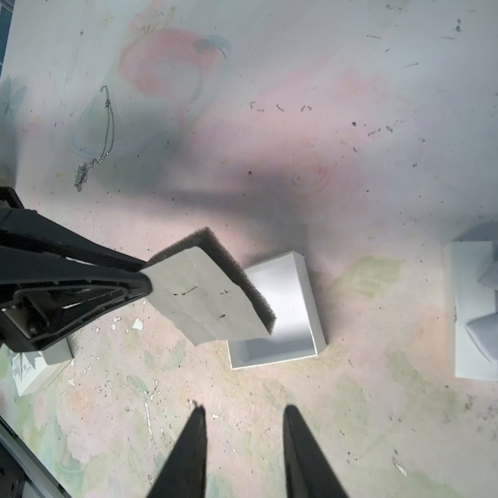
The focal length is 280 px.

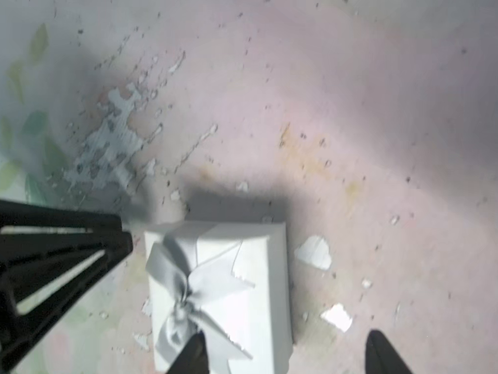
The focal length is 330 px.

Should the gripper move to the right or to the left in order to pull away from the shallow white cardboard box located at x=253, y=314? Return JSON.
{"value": "right"}

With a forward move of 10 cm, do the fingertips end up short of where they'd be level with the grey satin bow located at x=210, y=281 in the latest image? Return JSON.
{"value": false}

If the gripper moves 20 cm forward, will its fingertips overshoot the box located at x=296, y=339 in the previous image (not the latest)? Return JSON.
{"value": true}

